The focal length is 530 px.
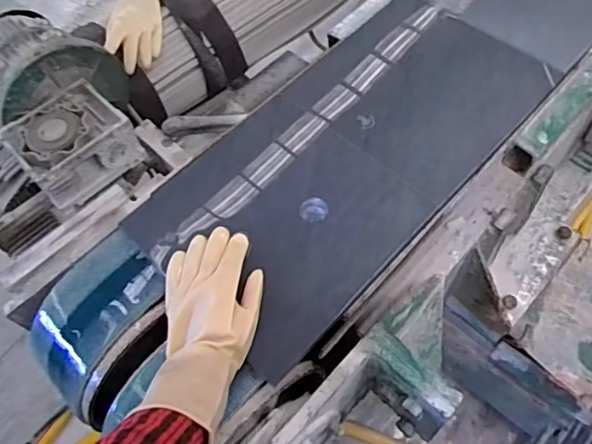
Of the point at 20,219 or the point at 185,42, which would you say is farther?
the point at 185,42

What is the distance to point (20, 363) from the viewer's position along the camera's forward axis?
4.344ft

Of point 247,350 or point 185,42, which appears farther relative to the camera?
point 185,42

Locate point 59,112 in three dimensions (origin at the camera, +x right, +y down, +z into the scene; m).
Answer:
(-0.328, -0.153, 0.751)

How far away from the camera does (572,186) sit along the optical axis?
1.082 meters

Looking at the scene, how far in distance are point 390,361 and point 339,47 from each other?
1.629 ft

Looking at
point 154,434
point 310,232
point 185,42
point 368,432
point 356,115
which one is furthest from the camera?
point 368,432

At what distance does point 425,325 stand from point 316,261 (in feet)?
0.729

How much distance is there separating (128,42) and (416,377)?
2.550ft

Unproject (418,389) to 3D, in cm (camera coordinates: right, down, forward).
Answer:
(14.5, 19.8, 63.5)

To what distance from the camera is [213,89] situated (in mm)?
1084

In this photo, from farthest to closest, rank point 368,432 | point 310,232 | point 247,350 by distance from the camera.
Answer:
point 368,432
point 310,232
point 247,350

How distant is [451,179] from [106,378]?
19.75 inches

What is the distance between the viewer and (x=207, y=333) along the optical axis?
1.946ft

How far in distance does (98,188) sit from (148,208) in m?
0.100

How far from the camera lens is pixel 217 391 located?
524mm

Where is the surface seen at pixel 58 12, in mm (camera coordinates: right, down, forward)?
(-874, -774, 1966)

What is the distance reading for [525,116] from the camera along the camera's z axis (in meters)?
0.739

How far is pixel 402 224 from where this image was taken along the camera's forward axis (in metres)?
0.685

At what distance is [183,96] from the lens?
104.6 centimetres

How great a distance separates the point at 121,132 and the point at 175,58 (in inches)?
12.33

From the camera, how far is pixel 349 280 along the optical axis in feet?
2.135

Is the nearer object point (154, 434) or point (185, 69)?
point (154, 434)
